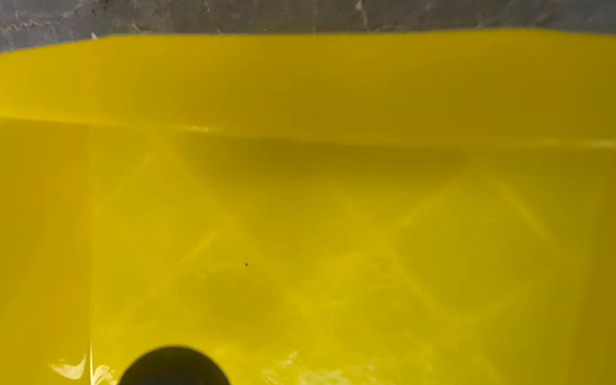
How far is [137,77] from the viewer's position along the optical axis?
0.266 ft

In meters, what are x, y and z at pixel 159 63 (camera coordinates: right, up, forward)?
(-0.029, 0.024, 0.081)

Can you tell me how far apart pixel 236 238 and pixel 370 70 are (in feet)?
0.293

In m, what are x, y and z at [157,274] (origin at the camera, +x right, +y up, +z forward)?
(-0.058, -0.030, 0.159)

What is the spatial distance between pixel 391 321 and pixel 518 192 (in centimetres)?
5.3

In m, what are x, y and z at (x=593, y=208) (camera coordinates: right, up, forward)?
(0.075, -0.004, 0.150)

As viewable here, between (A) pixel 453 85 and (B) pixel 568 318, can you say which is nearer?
(A) pixel 453 85

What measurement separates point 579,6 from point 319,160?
0.077m

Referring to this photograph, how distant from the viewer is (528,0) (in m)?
0.143

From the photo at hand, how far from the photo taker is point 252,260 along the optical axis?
157 millimetres

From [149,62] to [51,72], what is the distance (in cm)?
2.2

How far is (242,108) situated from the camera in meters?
0.082

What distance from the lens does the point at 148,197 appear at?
15.4 cm

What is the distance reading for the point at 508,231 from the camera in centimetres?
15.2

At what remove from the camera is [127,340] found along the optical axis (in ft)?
0.543

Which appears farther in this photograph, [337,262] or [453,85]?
[337,262]

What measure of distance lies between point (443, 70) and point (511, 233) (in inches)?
3.27

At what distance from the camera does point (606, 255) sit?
0.494 ft

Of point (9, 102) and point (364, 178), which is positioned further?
point (364, 178)

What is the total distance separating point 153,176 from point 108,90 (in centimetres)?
7.4

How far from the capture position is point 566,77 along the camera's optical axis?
84mm
